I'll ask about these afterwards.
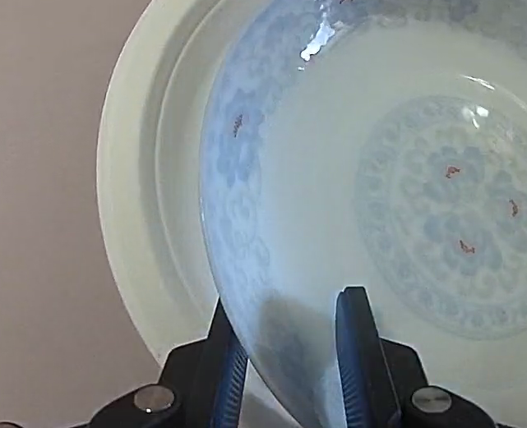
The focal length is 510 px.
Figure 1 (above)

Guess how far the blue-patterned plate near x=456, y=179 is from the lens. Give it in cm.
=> 15.2
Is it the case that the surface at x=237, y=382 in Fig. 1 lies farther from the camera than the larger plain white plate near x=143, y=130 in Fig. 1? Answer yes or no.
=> no
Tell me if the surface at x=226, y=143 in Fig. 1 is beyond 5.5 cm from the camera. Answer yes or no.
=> yes
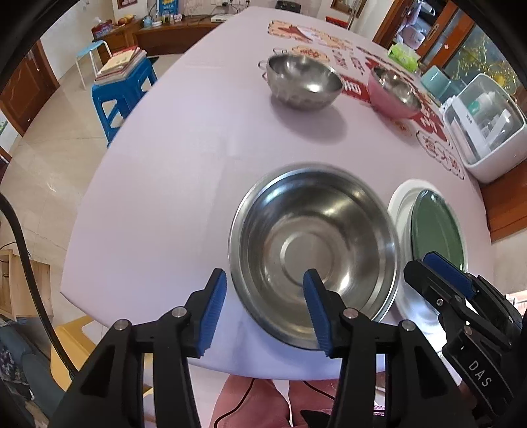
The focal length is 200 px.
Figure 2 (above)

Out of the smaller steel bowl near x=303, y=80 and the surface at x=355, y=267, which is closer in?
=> surface at x=355, y=267
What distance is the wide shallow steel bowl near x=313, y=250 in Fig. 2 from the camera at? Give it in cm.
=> 19.7
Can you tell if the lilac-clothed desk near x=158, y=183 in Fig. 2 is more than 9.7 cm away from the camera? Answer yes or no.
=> yes
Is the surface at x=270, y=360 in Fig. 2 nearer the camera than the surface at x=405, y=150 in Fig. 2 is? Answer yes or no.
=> yes
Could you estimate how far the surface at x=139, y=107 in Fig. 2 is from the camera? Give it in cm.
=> 22.5
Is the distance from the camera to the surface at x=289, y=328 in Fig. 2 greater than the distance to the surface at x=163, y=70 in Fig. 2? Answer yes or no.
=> no
